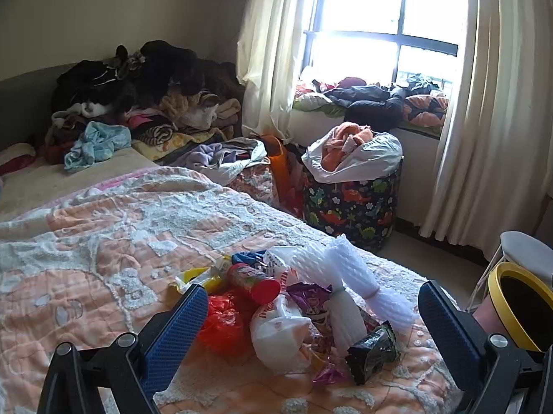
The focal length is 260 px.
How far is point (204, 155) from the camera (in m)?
1.266
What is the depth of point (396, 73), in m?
1.907
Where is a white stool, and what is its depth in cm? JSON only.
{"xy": [520, 248], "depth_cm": 69.6}
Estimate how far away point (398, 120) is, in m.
1.374
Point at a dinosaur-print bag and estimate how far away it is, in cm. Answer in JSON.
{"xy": [360, 210], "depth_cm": 123.1}
